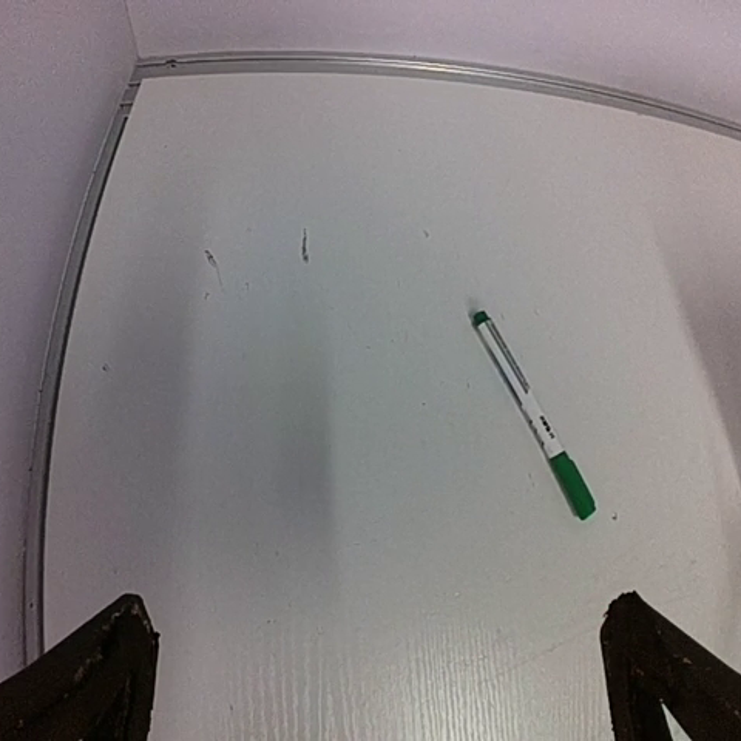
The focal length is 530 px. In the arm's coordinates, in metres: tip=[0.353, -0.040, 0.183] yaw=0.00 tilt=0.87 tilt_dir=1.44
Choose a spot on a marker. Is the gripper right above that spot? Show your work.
Marker: at (534, 414)
Going straight down, the gripper lands at: (336, 596)
Gap right in the image ≈ 0.118 m
Gap up in the image ≈ 0.105 m
Image right, in the arm's axes = (cos(yaw), sin(yaw)) = (cos(0.00), sin(0.00)) = (1.000, 0.000)
Image up, in the arm's axes = (-sin(yaw), cos(yaw)) = (0.000, 1.000)
Move = gap right × image right + gap up × image up = 0.118 × (1.000, 0.000) + 0.105 × (0.000, 1.000) = (0.118, 0.105) m
New position = tip + move = (0.353, -0.040) + (0.118, 0.105) = (0.471, 0.065) m
Length of the move = √(0.118² + 0.105²) = 0.158 m
Lined up (within 0.02 m)? 0.158 ≥ 0.02, so no
